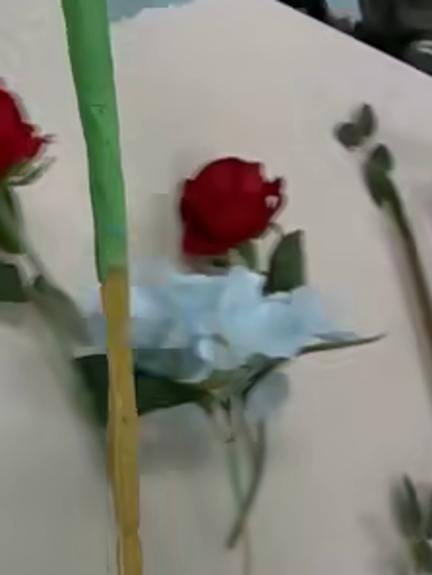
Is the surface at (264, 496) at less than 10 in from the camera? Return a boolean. False
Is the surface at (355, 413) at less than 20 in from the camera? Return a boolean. False
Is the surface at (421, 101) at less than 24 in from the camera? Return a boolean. False
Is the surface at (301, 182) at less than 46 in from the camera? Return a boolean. True
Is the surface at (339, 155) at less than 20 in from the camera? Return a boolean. False
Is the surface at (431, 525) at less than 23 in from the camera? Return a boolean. False
